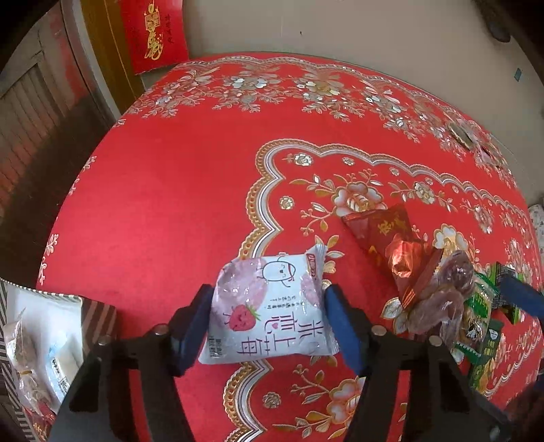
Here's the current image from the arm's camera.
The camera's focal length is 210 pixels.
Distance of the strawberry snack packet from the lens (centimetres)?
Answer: 9.8
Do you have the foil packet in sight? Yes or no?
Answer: yes
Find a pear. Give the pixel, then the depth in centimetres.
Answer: no pear visible
